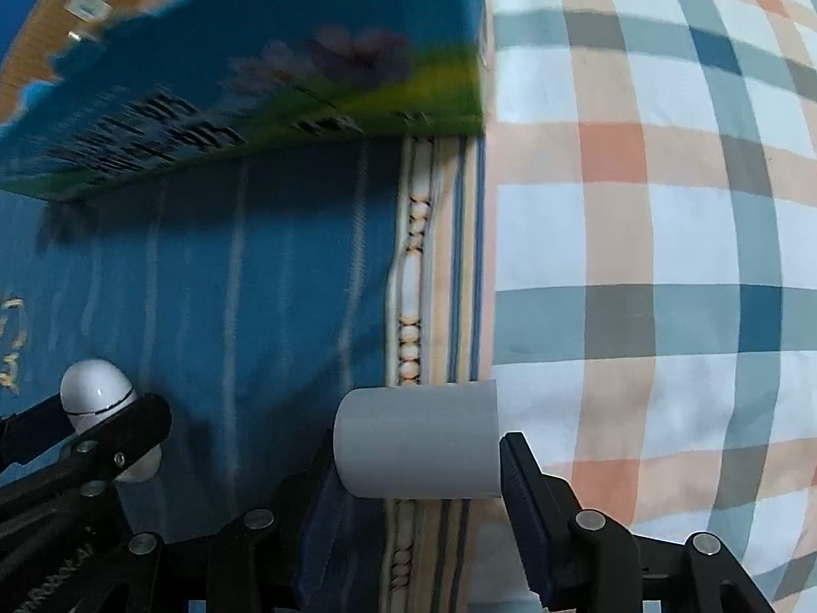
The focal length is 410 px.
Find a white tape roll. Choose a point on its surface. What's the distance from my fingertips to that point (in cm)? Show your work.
Where the fingertips would meet: at (425, 449), depth ~ 12.9 cm
White tape roll: at (402, 441), depth ~ 9.9 cm
Forward = object depth - fingertip depth = 9.9 - 12.9 = -3.0 cm
Right of the fingertips ~ -0.6 cm
Down from the fingertips ~ -1.0 cm
Distance = sqrt(forward**2 + right**2 + down**2) = sqrt((-3.0)**2 + (-0.6)**2 + (-1.0)**2) = 3.2 cm
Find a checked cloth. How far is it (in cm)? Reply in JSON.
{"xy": [705, 263], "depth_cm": 12.0}
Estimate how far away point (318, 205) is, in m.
0.147
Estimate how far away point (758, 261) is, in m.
0.114
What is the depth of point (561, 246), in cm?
13.0
